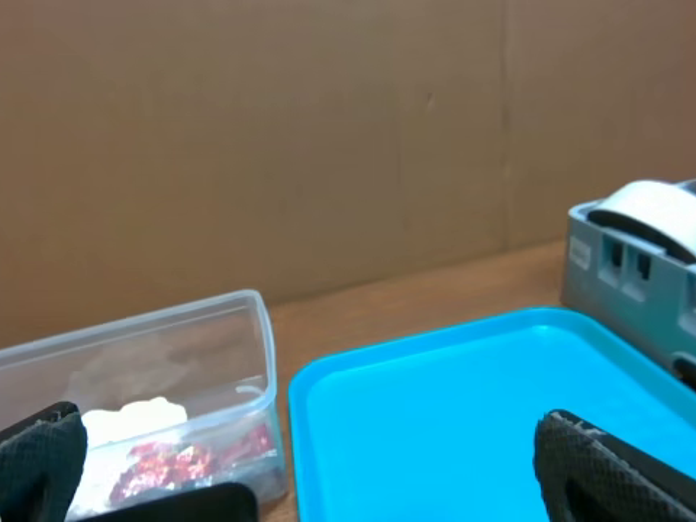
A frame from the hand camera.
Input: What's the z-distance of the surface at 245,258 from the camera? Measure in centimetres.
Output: Approx. 62.2 cm.
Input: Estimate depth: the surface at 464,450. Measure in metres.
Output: Approx. 0.367 m.
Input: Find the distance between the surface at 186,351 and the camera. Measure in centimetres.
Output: Approx. 46.3 cm.
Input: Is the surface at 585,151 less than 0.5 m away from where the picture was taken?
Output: No.
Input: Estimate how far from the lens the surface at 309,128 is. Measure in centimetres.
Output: Approx. 57.0 cm.
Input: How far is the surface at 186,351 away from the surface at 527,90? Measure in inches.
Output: Approx. 19.9 in.
